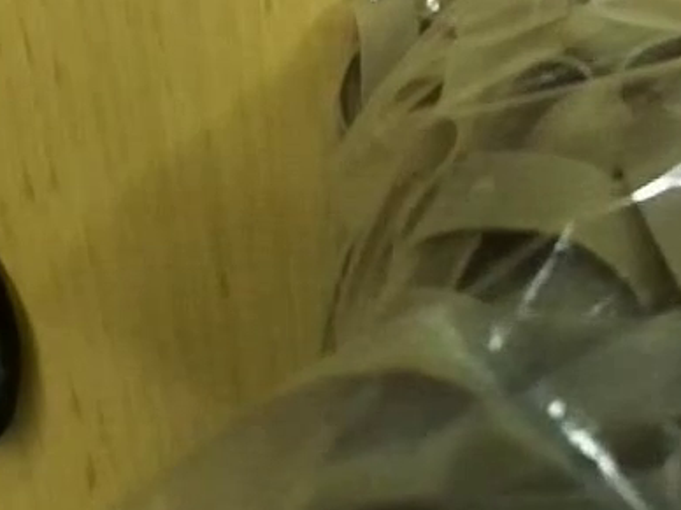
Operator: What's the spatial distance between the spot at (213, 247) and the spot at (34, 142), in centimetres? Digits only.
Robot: 4.6
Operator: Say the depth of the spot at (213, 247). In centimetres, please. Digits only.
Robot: 30.6
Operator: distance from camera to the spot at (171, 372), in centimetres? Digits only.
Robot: 32.2
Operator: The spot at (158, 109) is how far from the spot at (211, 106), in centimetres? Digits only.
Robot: 1.2
